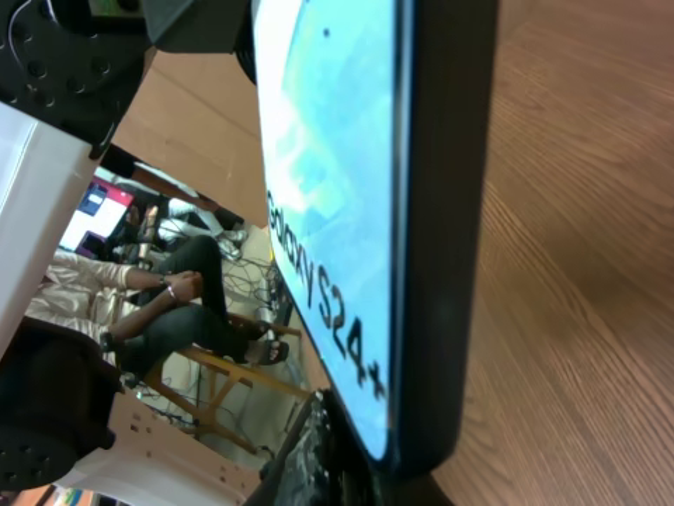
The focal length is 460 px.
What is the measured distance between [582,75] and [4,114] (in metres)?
0.633

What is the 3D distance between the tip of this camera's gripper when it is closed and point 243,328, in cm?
215.0

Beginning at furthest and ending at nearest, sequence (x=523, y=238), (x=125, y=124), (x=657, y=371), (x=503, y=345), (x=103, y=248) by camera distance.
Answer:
(x=103, y=248)
(x=125, y=124)
(x=523, y=238)
(x=503, y=345)
(x=657, y=371)

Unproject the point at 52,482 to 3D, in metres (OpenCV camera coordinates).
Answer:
(-0.192, 0.155, 0.318)

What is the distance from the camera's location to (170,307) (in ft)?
5.871

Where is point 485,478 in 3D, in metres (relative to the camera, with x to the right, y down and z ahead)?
(0.148, 0.225, 0.445)

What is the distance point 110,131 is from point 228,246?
3.508 meters

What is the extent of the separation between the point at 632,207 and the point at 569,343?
0.155m

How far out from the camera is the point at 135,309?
1918mm

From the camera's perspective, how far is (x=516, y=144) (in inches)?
24.77

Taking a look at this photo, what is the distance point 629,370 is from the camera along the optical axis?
1.259 feet

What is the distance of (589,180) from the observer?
1.659 feet

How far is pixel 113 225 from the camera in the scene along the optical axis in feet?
8.316

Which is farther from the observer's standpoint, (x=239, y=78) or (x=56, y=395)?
(x=239, y=78)

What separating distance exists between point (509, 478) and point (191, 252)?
187.2 centimetres

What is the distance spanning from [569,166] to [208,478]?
51.3cm

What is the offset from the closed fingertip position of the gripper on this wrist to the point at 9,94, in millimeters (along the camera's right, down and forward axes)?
(-152, -105, 116)

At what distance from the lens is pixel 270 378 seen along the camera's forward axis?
6.676 feet

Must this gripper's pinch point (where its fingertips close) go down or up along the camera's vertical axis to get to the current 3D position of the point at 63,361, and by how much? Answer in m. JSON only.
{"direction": "down", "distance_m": 0.041}

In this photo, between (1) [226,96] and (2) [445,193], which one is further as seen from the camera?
(1) [226,96]

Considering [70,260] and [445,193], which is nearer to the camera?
[445,193]

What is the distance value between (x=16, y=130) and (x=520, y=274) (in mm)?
481

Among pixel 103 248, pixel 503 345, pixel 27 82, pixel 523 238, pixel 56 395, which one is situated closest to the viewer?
pixel 27 82

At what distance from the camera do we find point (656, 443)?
0.344 meters

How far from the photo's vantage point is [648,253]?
41.6 centimetres

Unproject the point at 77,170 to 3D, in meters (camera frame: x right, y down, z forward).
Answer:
(-0.132, -0.042, 0.240)

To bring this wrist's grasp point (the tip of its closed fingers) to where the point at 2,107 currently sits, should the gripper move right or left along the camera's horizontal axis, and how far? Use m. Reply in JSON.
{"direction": "left", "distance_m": 0.158}
